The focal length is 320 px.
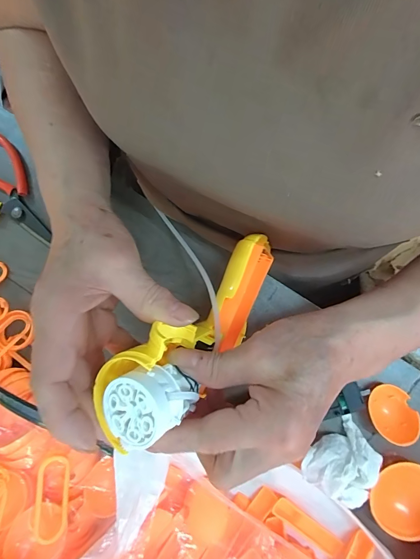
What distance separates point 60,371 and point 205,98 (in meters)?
0.149

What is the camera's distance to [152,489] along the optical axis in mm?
227

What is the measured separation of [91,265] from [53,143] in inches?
4.16

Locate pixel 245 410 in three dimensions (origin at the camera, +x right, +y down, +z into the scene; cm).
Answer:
(1.8, 6.5, 15.8)

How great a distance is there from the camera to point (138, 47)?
14.8 cm

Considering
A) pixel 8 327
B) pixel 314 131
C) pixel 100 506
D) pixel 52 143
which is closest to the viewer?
pixel 314 131

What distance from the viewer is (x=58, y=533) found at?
0.692 feet

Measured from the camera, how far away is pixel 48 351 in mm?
151

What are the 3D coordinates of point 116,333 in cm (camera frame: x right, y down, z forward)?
(-6.4, 3.7, 21.4)

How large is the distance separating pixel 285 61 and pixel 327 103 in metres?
0.025

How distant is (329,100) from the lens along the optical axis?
0.134 meters

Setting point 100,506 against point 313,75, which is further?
point 100,506

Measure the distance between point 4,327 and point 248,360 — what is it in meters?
0.233

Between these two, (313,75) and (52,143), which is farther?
(52,143)

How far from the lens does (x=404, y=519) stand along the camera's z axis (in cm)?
23.6

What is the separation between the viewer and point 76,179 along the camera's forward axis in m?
0.201

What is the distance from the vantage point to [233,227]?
242mm

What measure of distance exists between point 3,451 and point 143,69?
0.254m

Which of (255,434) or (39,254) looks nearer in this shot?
(255,434)

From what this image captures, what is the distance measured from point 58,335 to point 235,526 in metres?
0.208

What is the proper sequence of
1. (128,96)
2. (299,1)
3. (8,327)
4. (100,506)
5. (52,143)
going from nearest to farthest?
(299,1) → (128,96) → (52,143) → (100,506) → (8,327)

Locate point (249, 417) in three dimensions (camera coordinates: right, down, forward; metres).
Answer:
(0.019, 0.067, 0.154)

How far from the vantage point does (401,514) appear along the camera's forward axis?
0.236 metres
